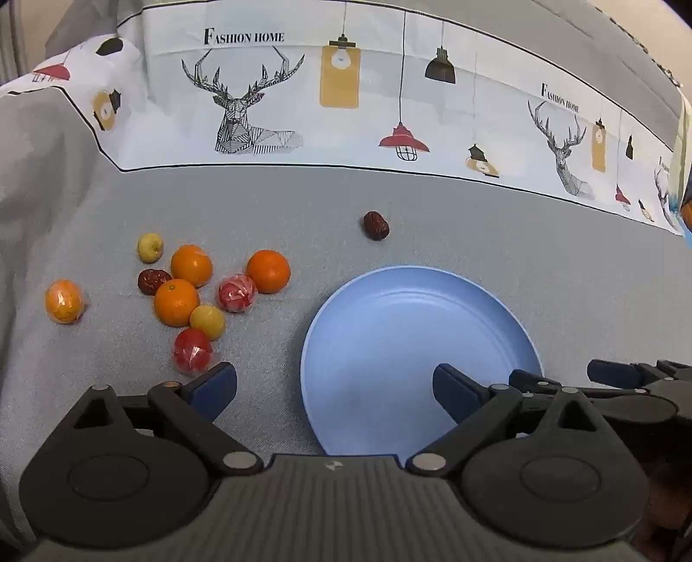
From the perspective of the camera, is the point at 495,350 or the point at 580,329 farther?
the point at 580,329

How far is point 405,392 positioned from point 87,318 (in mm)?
281

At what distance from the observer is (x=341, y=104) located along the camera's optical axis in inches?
17.16

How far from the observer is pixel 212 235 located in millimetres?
305

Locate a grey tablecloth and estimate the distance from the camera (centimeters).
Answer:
(302,202), 35.3 centimeters

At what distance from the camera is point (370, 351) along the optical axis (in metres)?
0.246

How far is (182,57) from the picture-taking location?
36.4 centimetres

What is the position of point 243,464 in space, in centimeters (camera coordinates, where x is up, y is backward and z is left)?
(-3.7, -5.8, 2.0)

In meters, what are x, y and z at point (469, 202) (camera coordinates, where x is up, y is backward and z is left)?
(0.117, -0.402, -0.181)

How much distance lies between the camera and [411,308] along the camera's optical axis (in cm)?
27.6

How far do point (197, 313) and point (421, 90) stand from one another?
1.550 ft

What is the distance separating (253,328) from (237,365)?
34 millimetres

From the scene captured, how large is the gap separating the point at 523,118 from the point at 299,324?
56.9 centimetres

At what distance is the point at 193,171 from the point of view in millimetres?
365

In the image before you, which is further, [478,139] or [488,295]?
[478,139]

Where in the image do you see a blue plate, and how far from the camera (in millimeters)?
[414, 311], 275 millimeters

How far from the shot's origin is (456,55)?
16.36 inches

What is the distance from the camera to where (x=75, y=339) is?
0.691ft

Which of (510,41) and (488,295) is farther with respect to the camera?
(510,41)
